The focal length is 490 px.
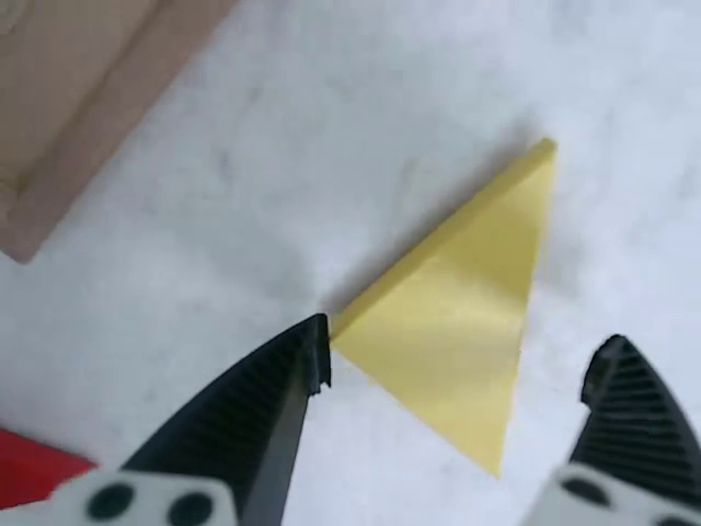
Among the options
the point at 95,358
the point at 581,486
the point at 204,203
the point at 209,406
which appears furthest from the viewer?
the point at 95,358

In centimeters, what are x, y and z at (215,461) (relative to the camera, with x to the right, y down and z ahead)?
(-2.5, 3.3, 8.3)

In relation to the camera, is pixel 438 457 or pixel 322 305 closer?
pixel 322 305

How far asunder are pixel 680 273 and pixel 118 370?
0.152 metres

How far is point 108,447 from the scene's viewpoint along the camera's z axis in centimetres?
15.8

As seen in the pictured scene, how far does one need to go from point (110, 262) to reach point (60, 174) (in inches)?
0.97

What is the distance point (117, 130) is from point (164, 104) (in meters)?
0.012

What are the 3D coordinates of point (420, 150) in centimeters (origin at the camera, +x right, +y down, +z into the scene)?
(1.3, -2.5, 11.0)

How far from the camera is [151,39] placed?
0.100 metres

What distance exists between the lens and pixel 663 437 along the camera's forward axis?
0.086 metres

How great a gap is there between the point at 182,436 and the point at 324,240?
55 millimetres

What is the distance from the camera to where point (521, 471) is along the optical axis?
0.153 m

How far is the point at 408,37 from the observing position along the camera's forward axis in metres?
0.100

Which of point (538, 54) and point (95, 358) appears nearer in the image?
point (538, 54)

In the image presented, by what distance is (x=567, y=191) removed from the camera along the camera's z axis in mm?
113

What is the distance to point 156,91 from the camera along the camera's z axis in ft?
0.346

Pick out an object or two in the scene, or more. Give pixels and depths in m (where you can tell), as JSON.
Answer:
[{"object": "red triangle", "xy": [22, 466], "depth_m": 0.150}, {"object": "yellow triangle", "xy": [460, 318]}]

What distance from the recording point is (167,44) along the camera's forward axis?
100mm
